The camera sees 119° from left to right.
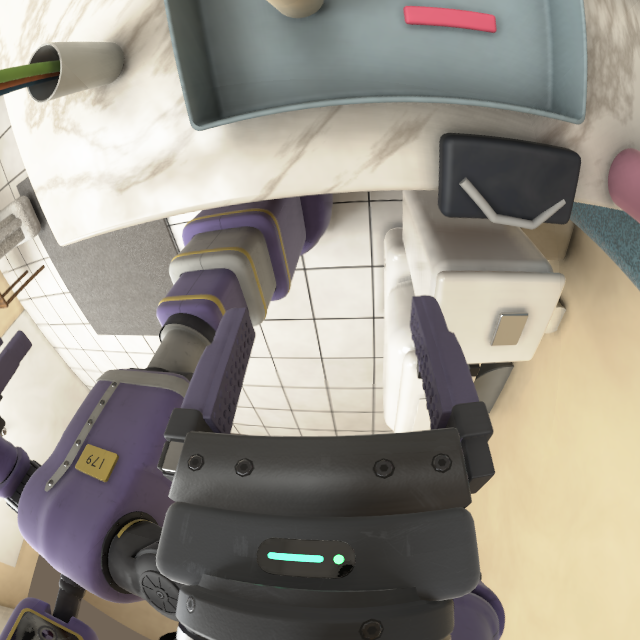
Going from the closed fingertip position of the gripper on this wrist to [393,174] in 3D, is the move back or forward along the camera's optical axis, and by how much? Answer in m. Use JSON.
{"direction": "forward", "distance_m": 0.099}

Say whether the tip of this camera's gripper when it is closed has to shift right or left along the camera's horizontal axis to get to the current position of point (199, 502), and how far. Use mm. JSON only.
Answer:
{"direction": "left", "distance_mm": 31}

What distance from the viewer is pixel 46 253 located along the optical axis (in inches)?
56.28

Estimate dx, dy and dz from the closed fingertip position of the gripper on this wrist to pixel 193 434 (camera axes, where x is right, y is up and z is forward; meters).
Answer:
(-0.037, -0.031, -0.059)

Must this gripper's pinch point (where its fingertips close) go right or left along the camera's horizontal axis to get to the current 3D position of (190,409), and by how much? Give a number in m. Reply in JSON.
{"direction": "left", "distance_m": 0.044}

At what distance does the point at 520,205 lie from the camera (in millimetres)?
202

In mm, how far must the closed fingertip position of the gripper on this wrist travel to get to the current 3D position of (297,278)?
1281

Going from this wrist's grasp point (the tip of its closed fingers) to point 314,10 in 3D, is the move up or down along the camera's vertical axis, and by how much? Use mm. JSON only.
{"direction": "up", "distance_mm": 212}

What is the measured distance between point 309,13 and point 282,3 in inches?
1.62

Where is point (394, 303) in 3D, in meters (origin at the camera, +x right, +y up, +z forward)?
(0.249, 0.055, 1.005)

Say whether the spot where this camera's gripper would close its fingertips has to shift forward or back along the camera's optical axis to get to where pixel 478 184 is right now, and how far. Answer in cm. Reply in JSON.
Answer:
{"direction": "forward", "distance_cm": 6.9}

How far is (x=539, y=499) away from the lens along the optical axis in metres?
0.712

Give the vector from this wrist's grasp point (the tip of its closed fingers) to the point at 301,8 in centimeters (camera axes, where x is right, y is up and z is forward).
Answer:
(-1.6, 19.7, -0.7)

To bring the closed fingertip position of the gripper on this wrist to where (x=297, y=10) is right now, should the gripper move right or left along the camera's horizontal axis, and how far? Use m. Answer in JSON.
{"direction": "left", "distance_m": 0.019}

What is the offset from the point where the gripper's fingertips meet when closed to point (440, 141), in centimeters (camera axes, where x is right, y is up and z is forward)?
(8.8, 13.4, 6.4)

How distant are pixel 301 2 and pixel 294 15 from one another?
31 mm

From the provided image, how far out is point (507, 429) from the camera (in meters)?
1.068

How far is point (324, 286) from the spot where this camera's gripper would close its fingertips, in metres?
1.286

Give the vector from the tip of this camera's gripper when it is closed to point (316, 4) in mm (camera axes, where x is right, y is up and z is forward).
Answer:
(-6, 208, -4)

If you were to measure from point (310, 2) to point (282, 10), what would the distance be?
0.067 ft
